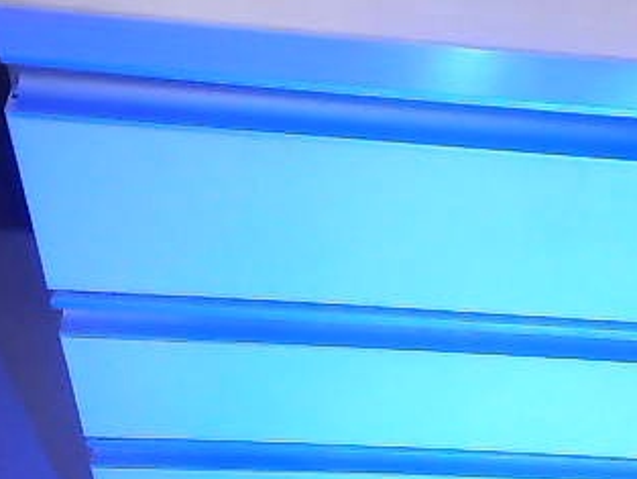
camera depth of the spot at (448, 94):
34.5 cm.
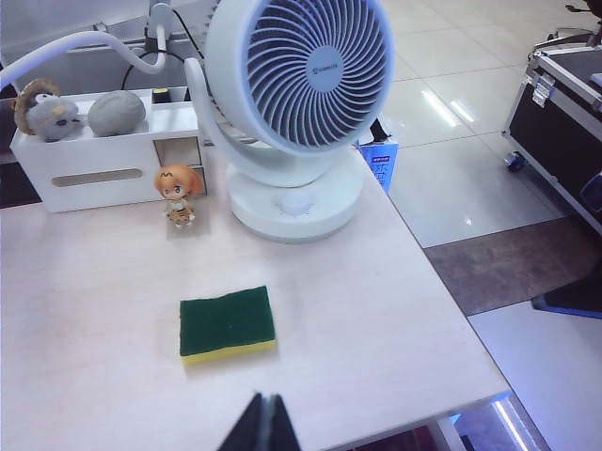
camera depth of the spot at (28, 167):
57.2 cm.
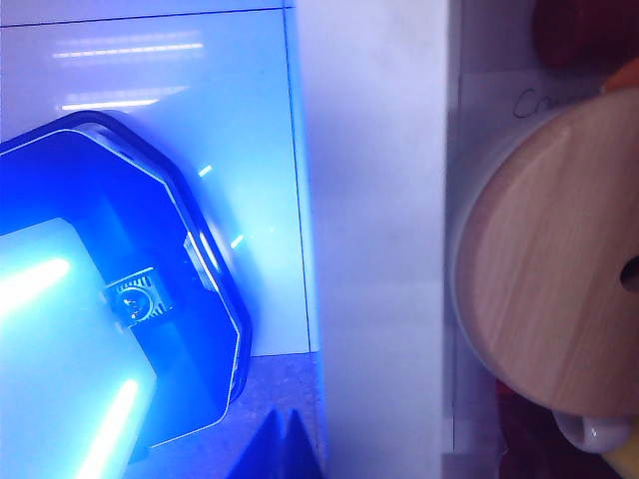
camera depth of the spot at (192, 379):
75.6 cm.
